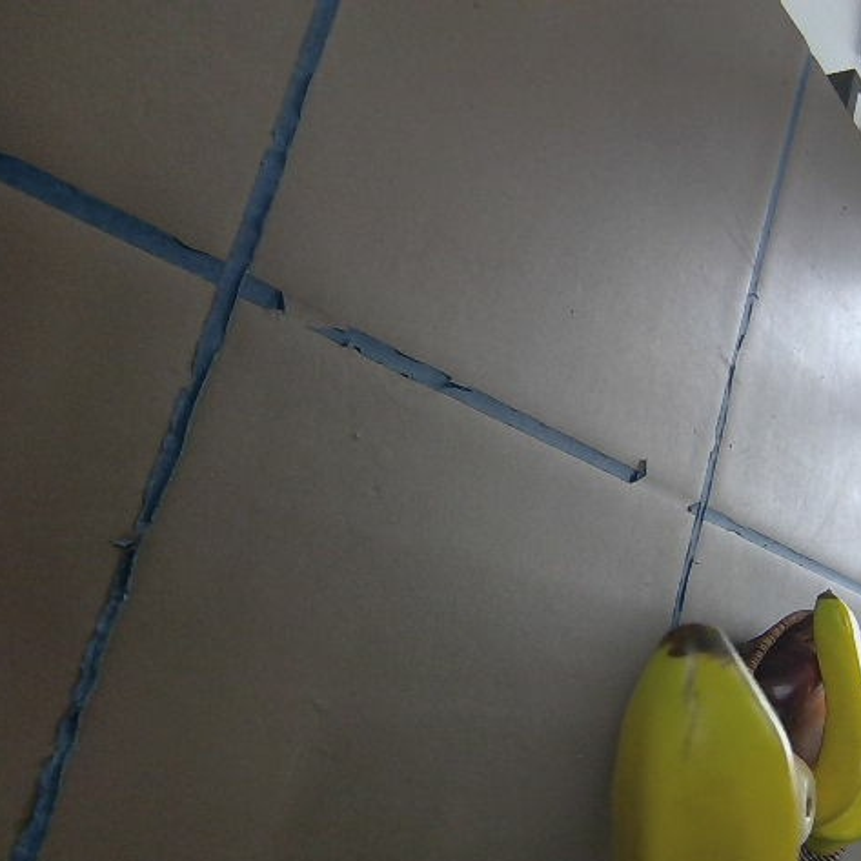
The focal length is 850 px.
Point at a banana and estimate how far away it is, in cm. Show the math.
Location: (847, 756)
Edges: (846, 605), (846, 809)
Size in pixels = 809 − 605 = 204 px
Real size ≈ 15.2 cm
Distance = focal length × real size ÷ size in pixels = 850 × 15.2 ÷ 204 = 63.3 cm
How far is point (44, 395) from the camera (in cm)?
29.0
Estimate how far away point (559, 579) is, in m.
0.508
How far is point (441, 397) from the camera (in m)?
0.426
